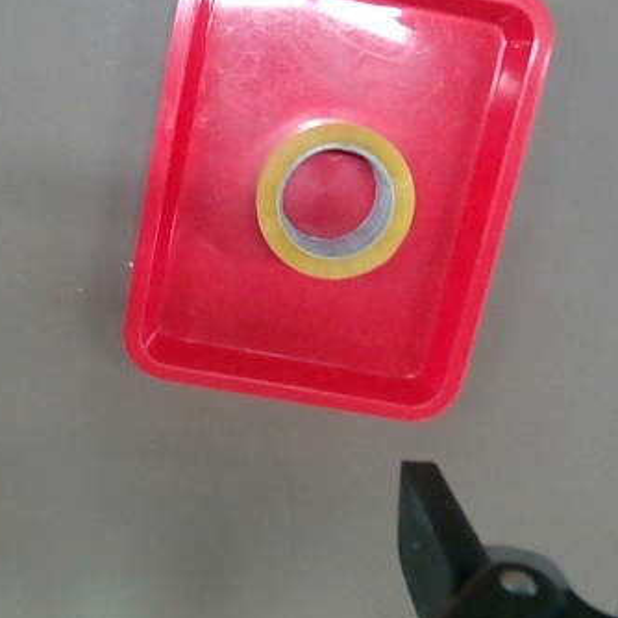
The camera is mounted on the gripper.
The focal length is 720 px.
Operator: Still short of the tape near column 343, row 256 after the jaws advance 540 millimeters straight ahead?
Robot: Nope.
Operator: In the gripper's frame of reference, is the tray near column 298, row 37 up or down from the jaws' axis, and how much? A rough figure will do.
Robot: Up by 15 centimeters.
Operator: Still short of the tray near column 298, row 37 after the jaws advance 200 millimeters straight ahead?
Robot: Yep.
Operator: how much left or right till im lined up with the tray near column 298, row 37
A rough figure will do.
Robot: Right by 5 centimeters.
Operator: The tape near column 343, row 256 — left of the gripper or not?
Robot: Nope.
